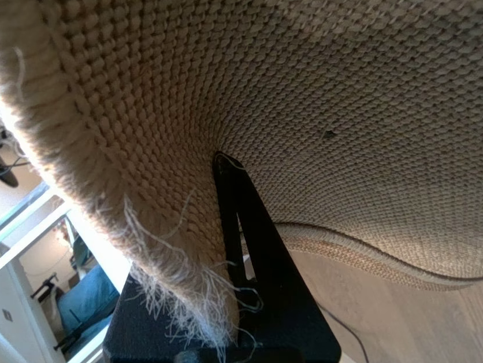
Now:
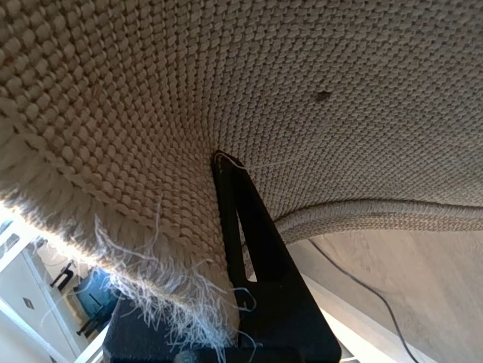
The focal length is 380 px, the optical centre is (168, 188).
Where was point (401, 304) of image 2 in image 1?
[375, 346]
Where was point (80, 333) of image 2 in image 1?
[57, 348]
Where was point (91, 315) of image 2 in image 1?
[69, 332]
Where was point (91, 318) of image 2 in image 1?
[69, 334]
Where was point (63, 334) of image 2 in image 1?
[39, 350]
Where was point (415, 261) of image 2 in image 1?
[390, 309]
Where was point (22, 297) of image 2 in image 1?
[2, 308]
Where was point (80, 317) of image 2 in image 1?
[56, 334]
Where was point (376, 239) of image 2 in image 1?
[355, 284]
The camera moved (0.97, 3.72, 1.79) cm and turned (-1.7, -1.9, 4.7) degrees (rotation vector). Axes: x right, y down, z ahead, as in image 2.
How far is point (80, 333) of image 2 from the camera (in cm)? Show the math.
Match in image 1: (57, 348)
Lens distortion: small
Without the rotation = (57, 348) rotated by (1.7, 1.9, -4.7) degrees = (84, 341)
Parallax in y = 341 − 333 = 8 px, too small to triangulate
Depth by eye ≈ 129.9 cm
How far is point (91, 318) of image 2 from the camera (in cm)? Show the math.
Match in image 1: (69, 334)
Lens distortion: small
Without the rotation = (69, 334) rotated by (1.7, 1.9, -4.7) degrees = (95, 327)
Parallax in y = 327 − 318 = 9 px, too small to triangulate
Depth by eye ≈ 136.6 cm
